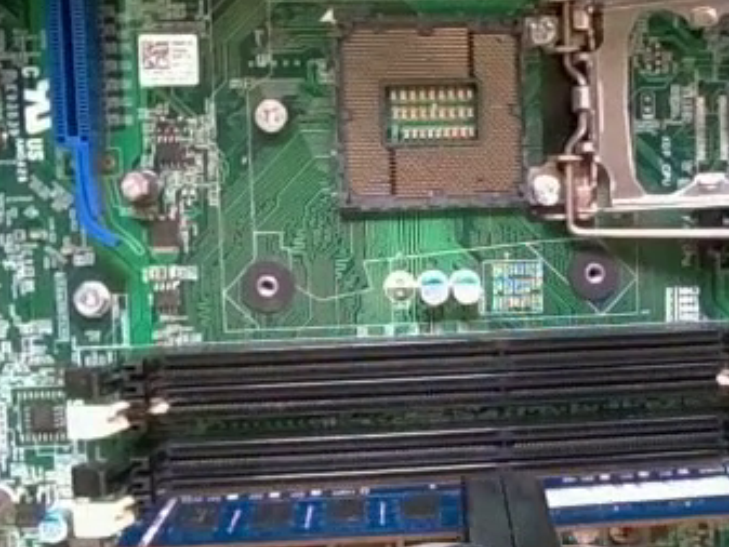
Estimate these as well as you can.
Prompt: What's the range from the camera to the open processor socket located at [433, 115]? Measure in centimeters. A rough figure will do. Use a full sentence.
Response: From where the picture was taken, the open processor socket located at [433, 115] is about 19 cm away.

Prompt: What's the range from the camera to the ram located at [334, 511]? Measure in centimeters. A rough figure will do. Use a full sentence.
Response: From where the picture was taken, the ram located at [334, 511] is about 18 cm away.

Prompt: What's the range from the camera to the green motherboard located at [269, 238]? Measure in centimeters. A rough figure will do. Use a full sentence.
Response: From where the picture was taken, the green motherboard located at [269, 238] is about 19 cm away.

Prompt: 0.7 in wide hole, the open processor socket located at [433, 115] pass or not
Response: No.

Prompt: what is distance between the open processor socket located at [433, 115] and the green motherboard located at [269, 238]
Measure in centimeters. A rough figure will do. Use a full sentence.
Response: Between the open processor socket located at [433, 115] and the green motherboard located at [269, 238], the distance is 5 cm.

